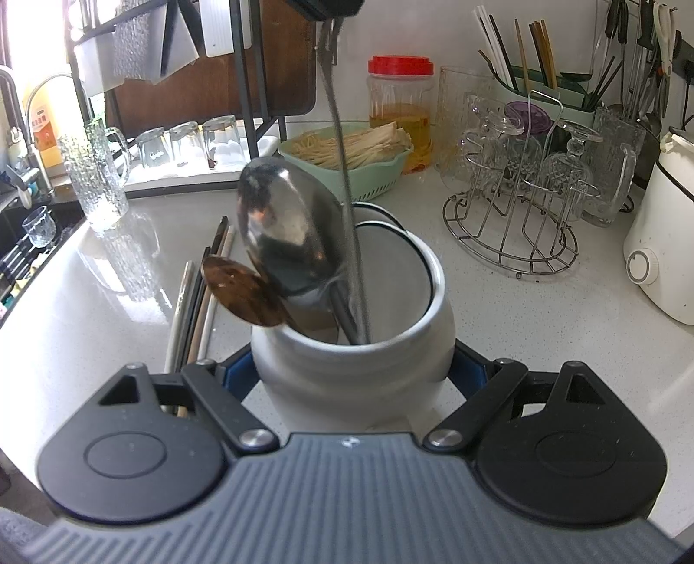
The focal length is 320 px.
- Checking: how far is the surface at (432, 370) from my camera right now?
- approximately 3.7 inches
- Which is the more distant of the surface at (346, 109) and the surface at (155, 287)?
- the surface at (346, 109)
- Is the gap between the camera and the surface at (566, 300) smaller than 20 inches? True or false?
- true
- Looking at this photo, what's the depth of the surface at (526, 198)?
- approximately 14.2 inches
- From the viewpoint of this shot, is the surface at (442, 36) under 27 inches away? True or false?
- true
